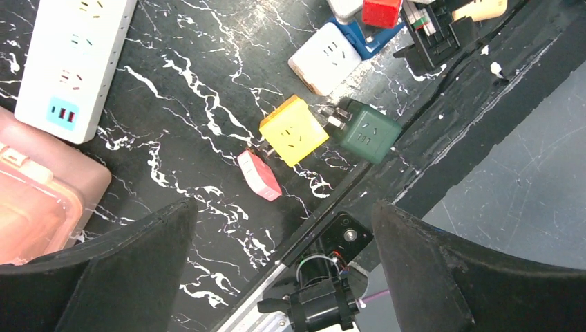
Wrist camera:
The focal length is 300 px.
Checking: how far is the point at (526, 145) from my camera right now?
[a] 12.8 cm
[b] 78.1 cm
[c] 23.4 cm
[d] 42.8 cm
d
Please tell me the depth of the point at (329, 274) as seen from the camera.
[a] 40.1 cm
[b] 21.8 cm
a
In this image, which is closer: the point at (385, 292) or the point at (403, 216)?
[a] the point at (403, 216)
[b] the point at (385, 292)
a
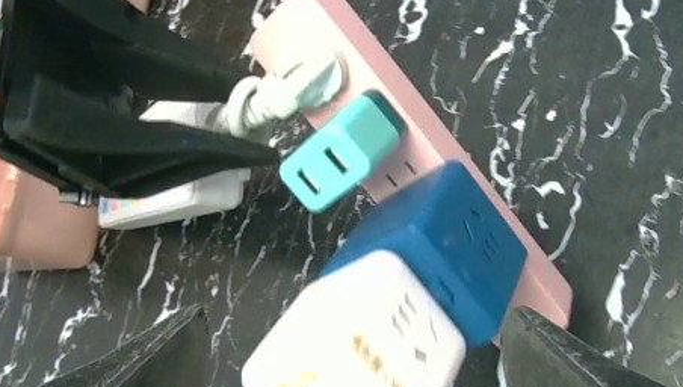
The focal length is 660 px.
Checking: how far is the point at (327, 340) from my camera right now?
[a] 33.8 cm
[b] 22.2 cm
b
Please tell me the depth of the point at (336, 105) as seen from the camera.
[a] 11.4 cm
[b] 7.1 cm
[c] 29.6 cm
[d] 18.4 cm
c
